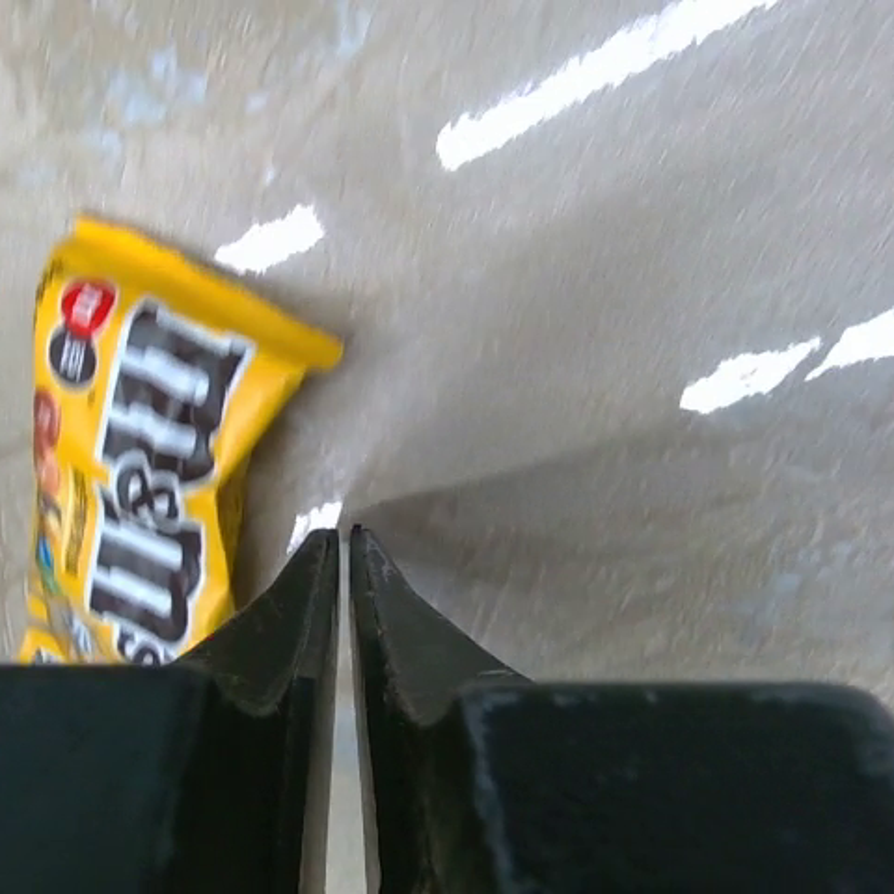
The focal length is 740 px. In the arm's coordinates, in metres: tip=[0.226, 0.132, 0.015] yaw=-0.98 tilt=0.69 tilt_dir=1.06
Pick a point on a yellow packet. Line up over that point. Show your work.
Yellow packet: at (166, 364)
Where the gripper would land: (352, 535)
Offset right in the image ≈ -0.029 m
Offset up in the image ≈ 0.038 m
Image right, in the arm's axes = (cos(yaw), sin(yaw)) = (cos(-0.98), sin(-0.98)) = (0.557, -0.830)
Image up, in the arm's axes = (-sin(yaw), cos(yaw)) = (0.830, 0.557)
Move = offset right × image right + offset up × image up = -0.029 × (0.557, -0.830) + 0.038 × (0.830, 0.557) = (0.015, 0.045) m
New position = tip + move = (0.226, 0.132) + (0.015, 0.045) = (0.241, 0.177) m
Distance to move = √(0.015² + 0.045²) = 0.047 m
Already lined up (within 0.02 m)? 0.047 ≥ 0.02, so no
